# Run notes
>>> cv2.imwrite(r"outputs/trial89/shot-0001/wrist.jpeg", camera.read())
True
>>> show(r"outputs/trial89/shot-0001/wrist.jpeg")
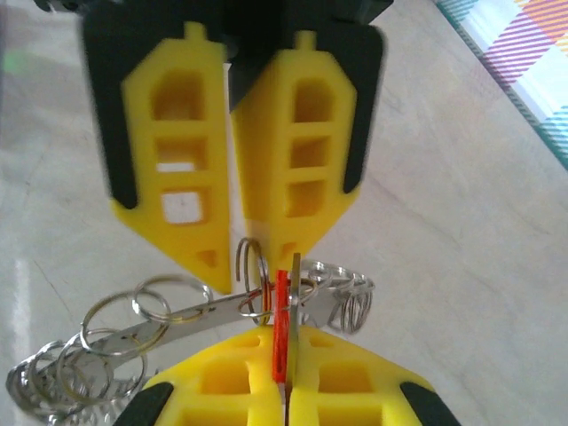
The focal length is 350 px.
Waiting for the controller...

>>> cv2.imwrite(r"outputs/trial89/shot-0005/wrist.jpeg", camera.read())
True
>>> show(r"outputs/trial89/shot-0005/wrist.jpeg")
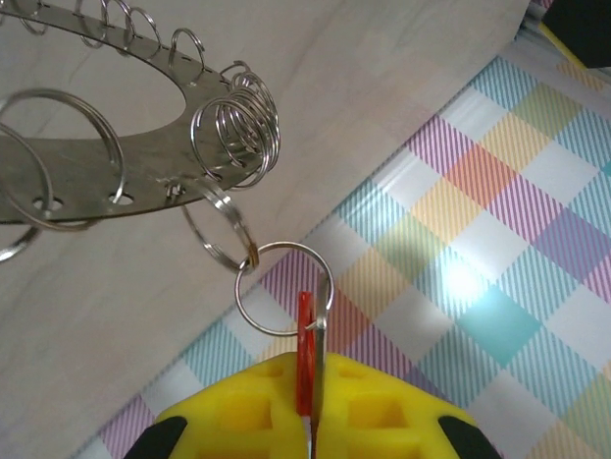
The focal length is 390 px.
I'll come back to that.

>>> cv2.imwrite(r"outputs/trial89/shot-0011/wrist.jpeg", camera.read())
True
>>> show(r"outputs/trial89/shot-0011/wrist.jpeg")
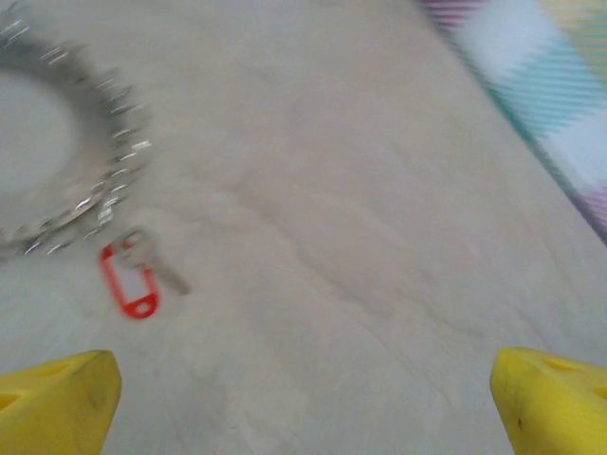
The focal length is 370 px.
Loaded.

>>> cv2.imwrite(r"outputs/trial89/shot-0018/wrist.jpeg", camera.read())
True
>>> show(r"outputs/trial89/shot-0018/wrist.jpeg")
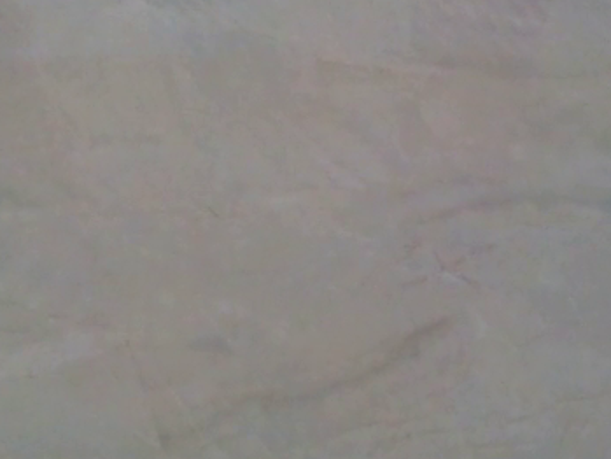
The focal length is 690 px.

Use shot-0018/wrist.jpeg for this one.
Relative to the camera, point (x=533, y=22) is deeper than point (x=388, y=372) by 141 millimeters.
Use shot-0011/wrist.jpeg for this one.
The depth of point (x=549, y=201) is 429 millimeters.
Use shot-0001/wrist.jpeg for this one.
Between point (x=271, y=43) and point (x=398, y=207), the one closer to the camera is point (x=271, y=43).
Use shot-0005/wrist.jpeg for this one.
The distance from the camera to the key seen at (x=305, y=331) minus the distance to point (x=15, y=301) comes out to -214 millimeters.
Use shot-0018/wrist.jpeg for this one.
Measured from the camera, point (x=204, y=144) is 288 millimeters away.
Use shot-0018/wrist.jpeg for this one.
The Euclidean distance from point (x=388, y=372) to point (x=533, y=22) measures 222 millimeters.
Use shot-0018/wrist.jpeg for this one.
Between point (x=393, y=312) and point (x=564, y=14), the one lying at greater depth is point (x=564, y=14).
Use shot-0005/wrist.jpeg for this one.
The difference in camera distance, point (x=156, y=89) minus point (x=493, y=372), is -299 millimeters.
